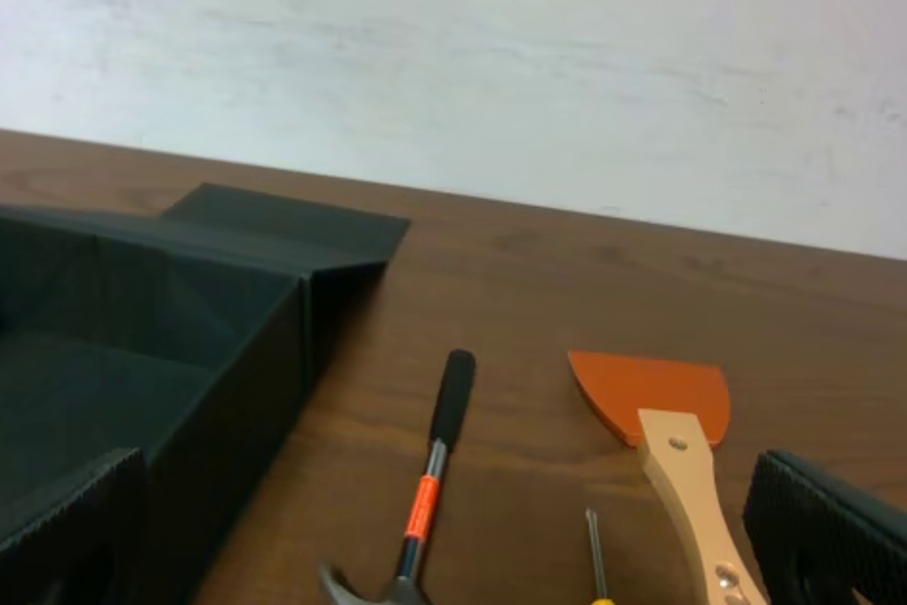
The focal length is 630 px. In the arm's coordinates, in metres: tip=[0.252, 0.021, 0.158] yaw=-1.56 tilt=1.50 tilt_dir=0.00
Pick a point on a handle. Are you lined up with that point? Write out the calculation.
Handle: pixel (461, 363)
Where the gripper would land if lowered vertically: below the image
Offset right in the image ≈ 0.021 m
Offset up in the image ≈ 0.248 m
Image right, in the arm's axes = (cos(yaw), sin(yaw)) = (cos(-1.56), sin(-1.56)) = (0.011, -1.000)
Image up, in the arm's axes = (-sin(yaw), cos(yaw)) = (1.000, 0.011)
Move = offset right · image right + offset up · image up = 0.021 · (0.011, -1.000) + 0.248 · (1.000, 0.011) = (0.248, -0.018) m
New position = tip + move = (0.252, 0.021) + (0.248, -0.018) = (0.500, 0.003) m
Distance to move = √(0.248² + (-0.018)²) = 0.249 m
Lined up (within 0.02 m)? 0.249 ≥ 0.02, so no
